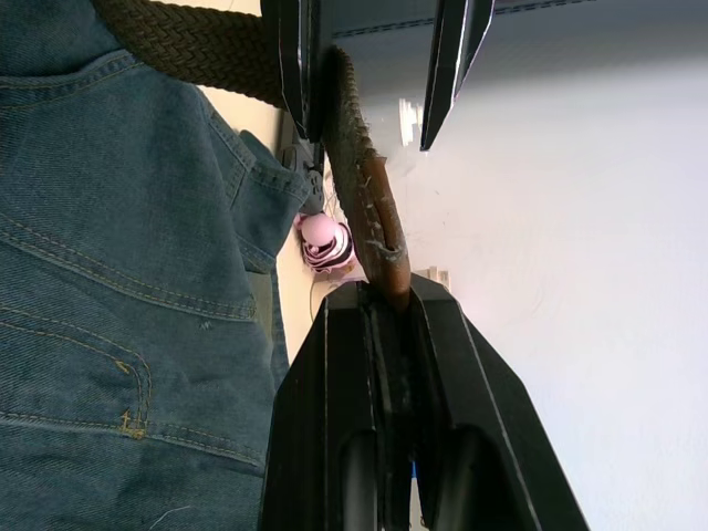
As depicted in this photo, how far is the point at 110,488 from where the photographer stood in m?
0.211

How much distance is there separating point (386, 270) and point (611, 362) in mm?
642

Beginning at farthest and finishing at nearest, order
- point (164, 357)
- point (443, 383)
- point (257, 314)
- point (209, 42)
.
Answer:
point (257, 314) → point (164, 357) → point (209, 42) → point (443, 383)

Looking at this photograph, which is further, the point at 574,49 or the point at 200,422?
the point at 574,49

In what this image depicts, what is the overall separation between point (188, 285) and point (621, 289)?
0.606 m

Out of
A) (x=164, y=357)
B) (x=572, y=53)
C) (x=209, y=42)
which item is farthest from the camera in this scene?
(x=572, y=53)

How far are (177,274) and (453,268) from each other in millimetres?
493

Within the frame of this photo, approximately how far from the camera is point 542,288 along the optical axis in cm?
65.1

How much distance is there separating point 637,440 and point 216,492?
1.822ft

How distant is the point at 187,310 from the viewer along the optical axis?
0.918 feet

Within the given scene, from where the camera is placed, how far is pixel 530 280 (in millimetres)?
660

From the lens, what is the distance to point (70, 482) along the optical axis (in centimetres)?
19.1

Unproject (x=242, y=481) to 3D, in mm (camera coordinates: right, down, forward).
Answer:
(-74, 147, 283)

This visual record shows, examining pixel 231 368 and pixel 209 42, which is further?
pixel 231 368

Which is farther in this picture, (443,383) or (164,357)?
(164,357)

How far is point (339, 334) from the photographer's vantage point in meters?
0.069

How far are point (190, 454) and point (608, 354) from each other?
0.566 m

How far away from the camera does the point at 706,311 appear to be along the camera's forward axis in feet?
1.940

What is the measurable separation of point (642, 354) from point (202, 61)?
2.167 feet

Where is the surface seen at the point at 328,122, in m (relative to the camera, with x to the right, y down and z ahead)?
(-0.008, -0.040, 0.124)

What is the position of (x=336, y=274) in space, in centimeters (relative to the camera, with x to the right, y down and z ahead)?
(-2.7, 2.1, 63.8)

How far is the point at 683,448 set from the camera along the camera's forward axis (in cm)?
55.4

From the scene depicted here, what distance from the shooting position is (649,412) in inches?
22.34
